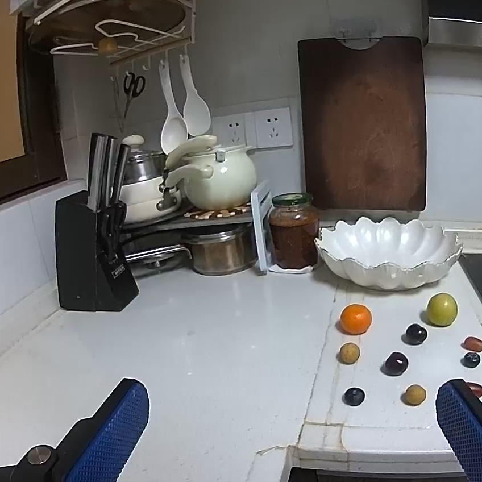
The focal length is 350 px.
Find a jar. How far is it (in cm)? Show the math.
Pixel: (293, 231)
Endpoints: (293, 192), (293, 271)
Span in pixels = 271 − 192 = 79 px
Real span ≈ 15.8 cm
Distance = focal length × real span / span in pixels = 350 × 15.8 / 79 = 70.0 cm
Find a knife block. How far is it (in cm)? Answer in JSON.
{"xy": [91, 250], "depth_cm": 55.1}
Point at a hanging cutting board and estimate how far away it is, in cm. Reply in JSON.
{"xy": [365, 122], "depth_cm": 67.1}
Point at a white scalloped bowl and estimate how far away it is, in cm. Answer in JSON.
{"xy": [390, 250], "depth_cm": 74.0}
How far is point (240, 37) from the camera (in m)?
0.655
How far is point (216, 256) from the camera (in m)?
0.703
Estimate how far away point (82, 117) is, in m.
0.659
